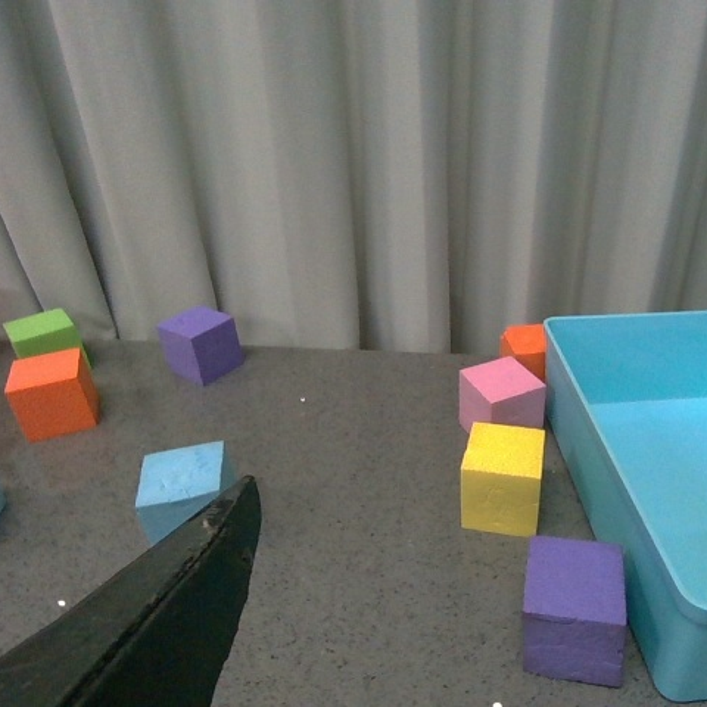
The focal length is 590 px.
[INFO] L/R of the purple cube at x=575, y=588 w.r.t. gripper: Right
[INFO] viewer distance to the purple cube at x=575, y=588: 341 millimeters
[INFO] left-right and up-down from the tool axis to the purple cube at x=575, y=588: 69 millimeters to the right; 216 millimeters down
